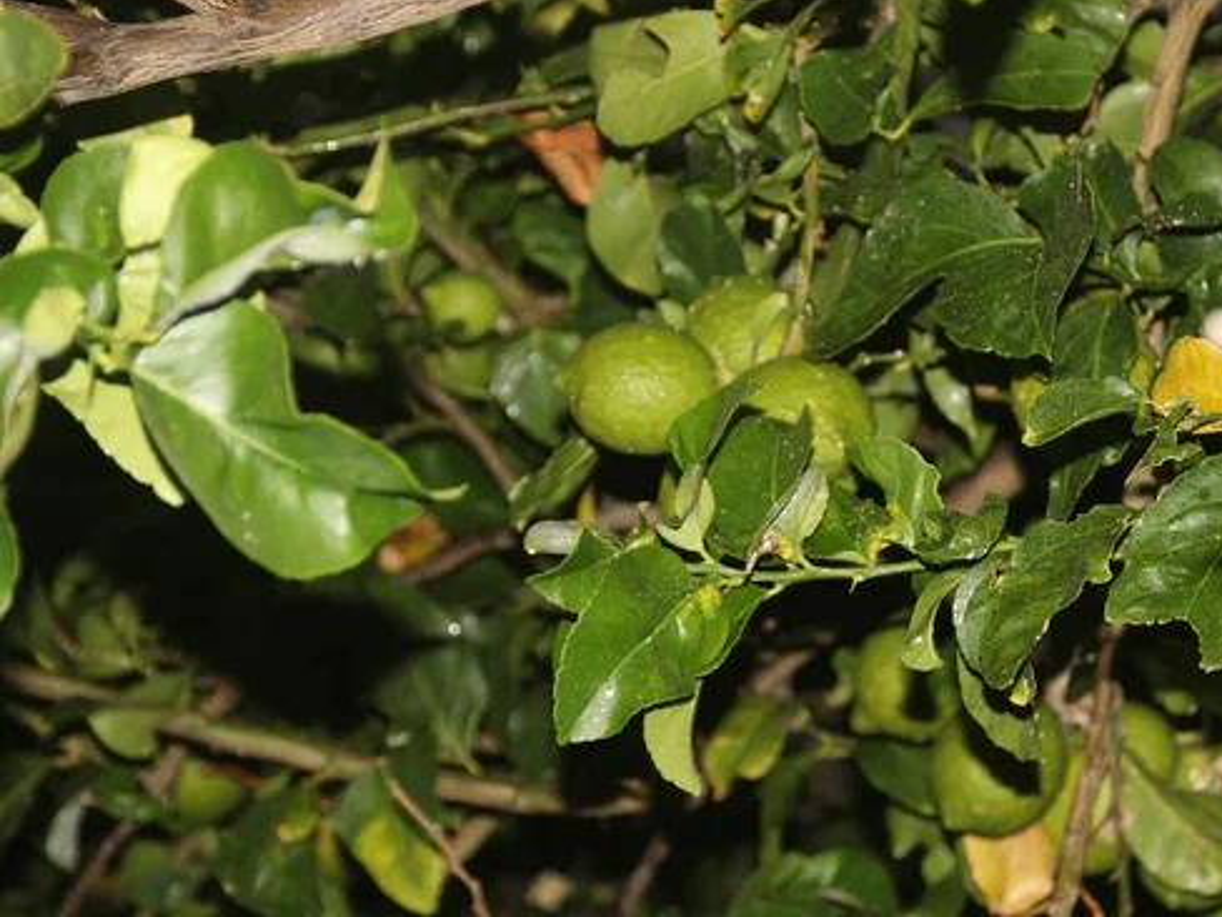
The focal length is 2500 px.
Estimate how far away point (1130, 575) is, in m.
0.765
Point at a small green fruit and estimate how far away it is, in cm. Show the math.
Position in the image: (634, 384)
Endpoints: (569, 409), (709, 357)
Apparent span = √((709 - 569)² + (409 - 357)²) = 149 px
Physical span ≈ 5.3 cm
Depth = focal length · physical span / apparent span = 2500 · 5.3 / 149 = 88.9 cm
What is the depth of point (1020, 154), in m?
0.939
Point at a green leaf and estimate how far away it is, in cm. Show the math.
Position in the image: (266, 449)
Endpoints: (159, 341), (369, 552)
Apparent span = √((369 - 159)² + (552 - 341)²) = 298 px
Physical span ≈ 7.9 cm
Depth = focal length · physical span / apparent span = 2500 · 7.9 / 298 = 66.3 cm
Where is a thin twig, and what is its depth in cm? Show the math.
Position in the image: (459, 422)
Endpoints: (404, 362), (514, 484)
Apparent span = √((514 - 404)² + (484 - 362)²) = 164 px
Physical span ≈ 7.5 cm
Depth = focal length · physical span / apparent span = 2500 · 7.5 / 164 = 114.3 cm
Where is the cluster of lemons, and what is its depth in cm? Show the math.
Position in the image: (704, 362)
Endpoints: (559, 374), (860, 384)
Apparent span = √((860 - 559)² + (384 - 374)²) = 301 px
Physical span ≈ 10.7 cm
Depth = focal length · physical span / apparent span = 2500 · 10.7 / 301 = 88.9 cm
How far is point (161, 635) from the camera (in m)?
1.188
